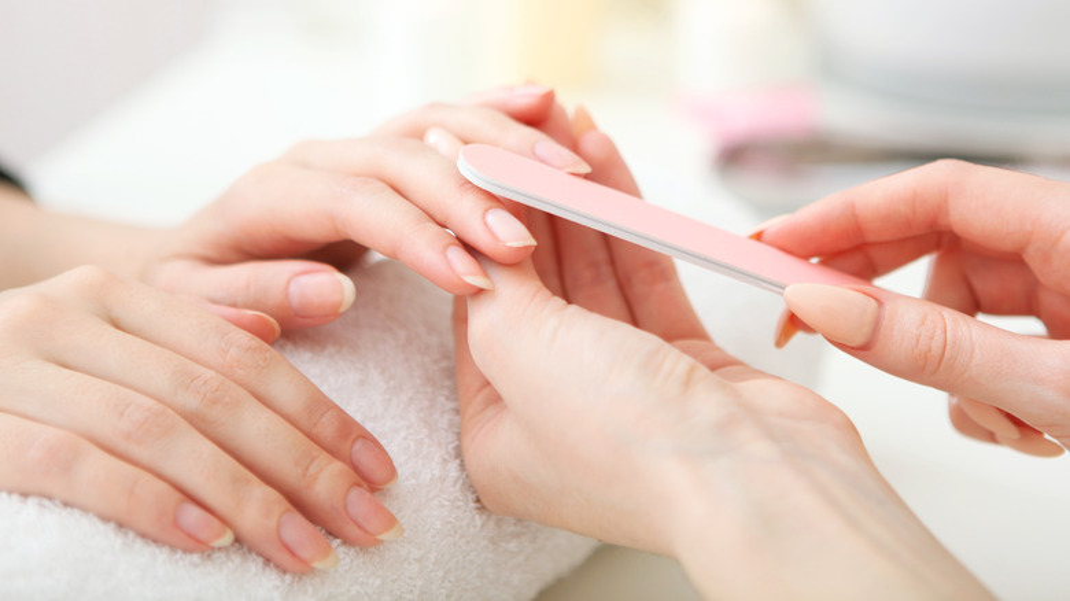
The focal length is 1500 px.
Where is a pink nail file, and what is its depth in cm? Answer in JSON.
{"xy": [638, 218], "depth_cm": 40.0}
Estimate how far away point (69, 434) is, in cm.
36.4
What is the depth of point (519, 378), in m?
0.380
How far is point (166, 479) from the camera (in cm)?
36.8
